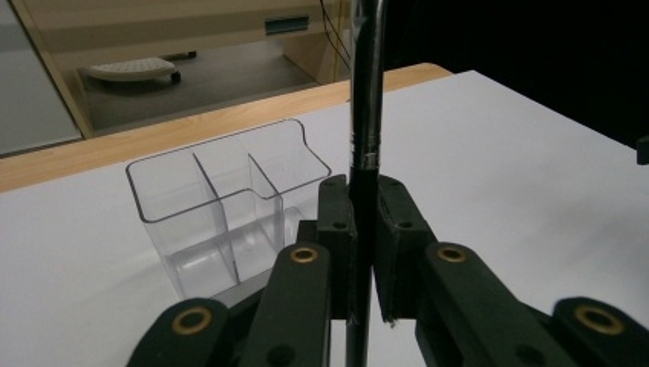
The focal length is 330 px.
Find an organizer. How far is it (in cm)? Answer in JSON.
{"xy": [215, 219], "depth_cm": 20.6}
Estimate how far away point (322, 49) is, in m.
1.757
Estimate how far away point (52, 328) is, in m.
0.233
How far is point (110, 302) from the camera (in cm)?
24.9
